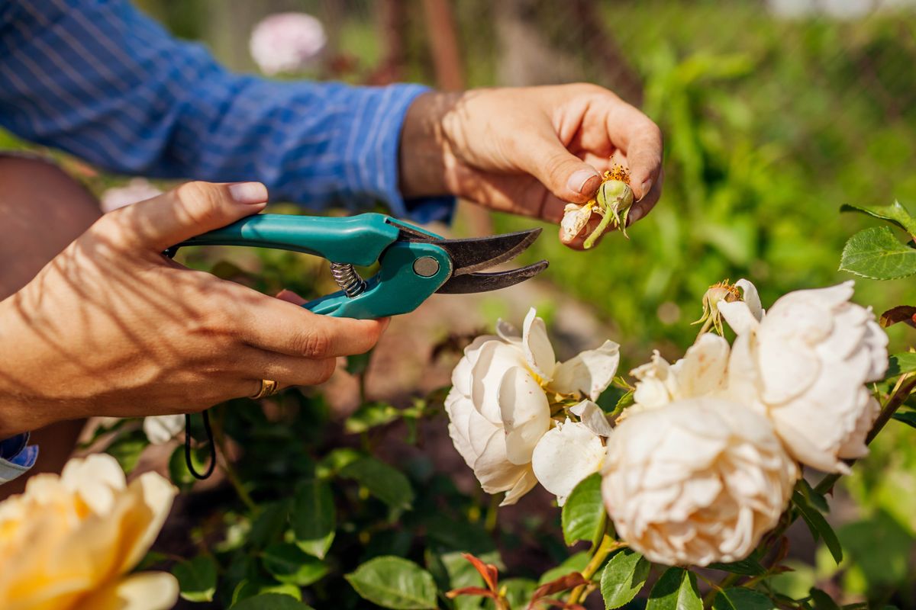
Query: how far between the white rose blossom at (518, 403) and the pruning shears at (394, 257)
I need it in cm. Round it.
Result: 10 cm.
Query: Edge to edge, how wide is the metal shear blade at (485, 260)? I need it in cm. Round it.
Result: 2 cm.
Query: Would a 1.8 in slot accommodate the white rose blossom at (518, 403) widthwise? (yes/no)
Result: No.
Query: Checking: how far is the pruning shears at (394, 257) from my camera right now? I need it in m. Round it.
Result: 0.41 m.
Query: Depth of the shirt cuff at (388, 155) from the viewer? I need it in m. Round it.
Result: 0.55 m.
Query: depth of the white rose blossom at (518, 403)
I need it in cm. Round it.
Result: 34 cm.
